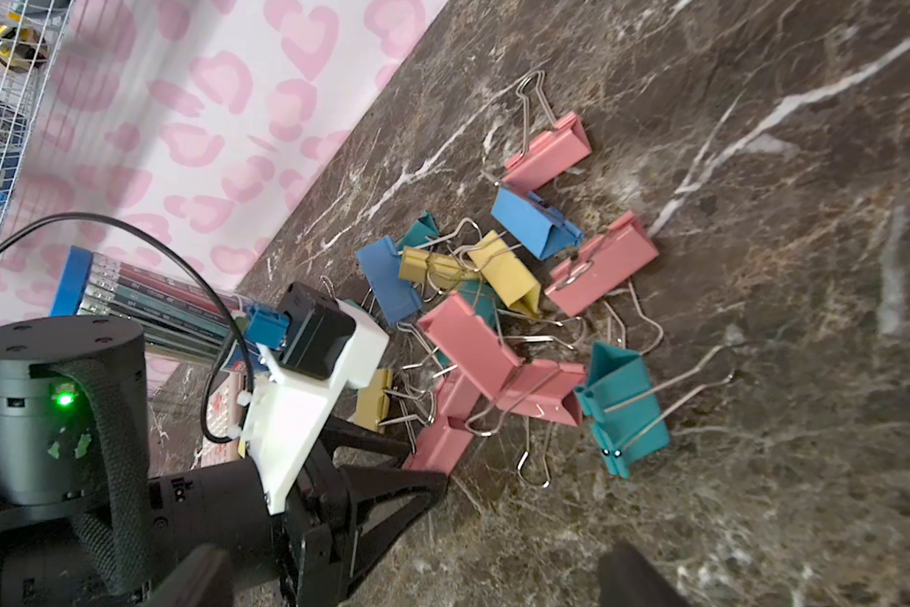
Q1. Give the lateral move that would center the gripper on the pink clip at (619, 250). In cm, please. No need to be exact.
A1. Maybe 10 cm to the right.

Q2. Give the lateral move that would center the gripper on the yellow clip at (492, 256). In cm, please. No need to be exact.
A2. Maybe 5 cm to the right.

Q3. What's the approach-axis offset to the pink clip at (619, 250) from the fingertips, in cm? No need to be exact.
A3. It's 15 cm.

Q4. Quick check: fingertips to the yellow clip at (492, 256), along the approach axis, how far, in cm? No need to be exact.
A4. Approx. 20 cm.

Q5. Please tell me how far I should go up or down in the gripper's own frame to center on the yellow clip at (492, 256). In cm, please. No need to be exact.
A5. Move the gripper 2 cm down.

